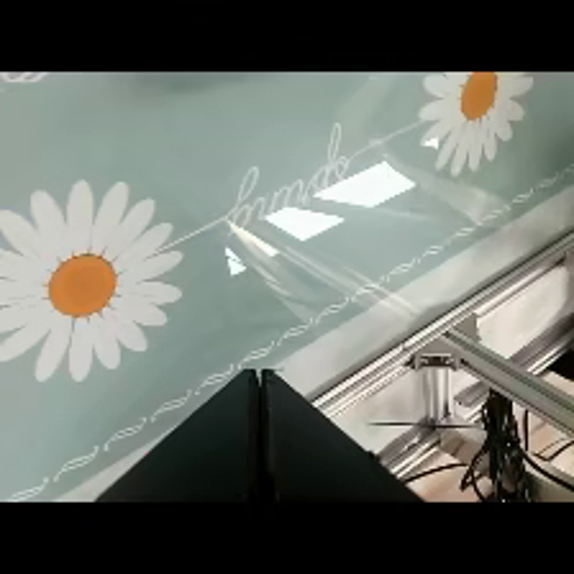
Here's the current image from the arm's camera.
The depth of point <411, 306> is 515 millimetres.
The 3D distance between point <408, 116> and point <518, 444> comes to 277 millimetres.
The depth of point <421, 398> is 587 millimetres.
